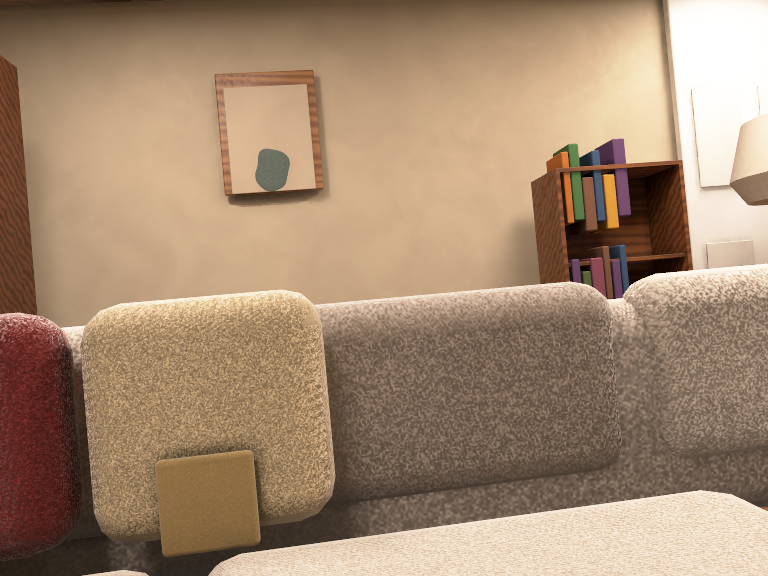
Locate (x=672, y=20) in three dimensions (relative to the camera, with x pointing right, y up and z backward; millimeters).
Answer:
(1598, 1482, -3067)

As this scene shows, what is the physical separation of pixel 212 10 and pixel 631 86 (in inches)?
90.76

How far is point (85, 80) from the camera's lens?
9.139 ft

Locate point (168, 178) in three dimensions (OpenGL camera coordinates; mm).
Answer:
(-1097, 557, -2819)

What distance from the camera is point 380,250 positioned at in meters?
2.929

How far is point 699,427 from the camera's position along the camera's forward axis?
1418mm

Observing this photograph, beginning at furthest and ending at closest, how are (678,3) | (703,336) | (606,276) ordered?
(678,3) → (606,276) → (703,336)

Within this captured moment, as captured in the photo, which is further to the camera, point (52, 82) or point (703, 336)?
point (52, 82)

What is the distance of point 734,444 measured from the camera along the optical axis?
4.718 feet

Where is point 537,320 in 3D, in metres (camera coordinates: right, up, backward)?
(0.382, -0.081, -1.380)

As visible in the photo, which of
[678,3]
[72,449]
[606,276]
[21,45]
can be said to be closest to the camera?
[72,449]

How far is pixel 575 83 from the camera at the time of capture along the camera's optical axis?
10.061 ft

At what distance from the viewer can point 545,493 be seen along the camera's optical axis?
4.597 ft

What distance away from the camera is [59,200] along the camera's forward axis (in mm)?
2760

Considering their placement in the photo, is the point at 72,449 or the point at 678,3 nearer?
the point at 72,449

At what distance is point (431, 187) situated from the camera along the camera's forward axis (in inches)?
116.78

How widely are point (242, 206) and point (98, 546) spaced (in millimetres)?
1876

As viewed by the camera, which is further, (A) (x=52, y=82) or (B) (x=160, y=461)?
(A) (x=52, y=82)

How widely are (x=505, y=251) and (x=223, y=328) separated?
2.177 m

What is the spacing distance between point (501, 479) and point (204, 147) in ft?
7.377

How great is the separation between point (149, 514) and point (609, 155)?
7.848 ft

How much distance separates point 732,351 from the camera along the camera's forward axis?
56.38 inches

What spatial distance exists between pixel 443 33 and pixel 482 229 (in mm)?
1079
